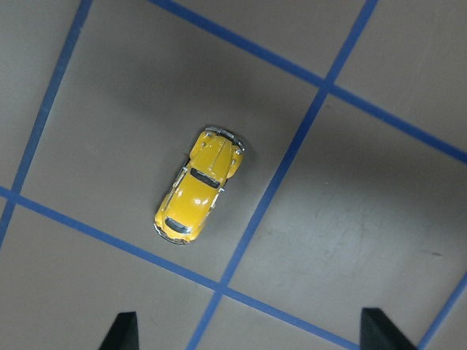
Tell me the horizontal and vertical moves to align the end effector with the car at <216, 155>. 1.3cm left and 7.1cm up
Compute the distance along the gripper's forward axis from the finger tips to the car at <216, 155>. 19.1cm
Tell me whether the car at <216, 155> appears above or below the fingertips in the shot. above
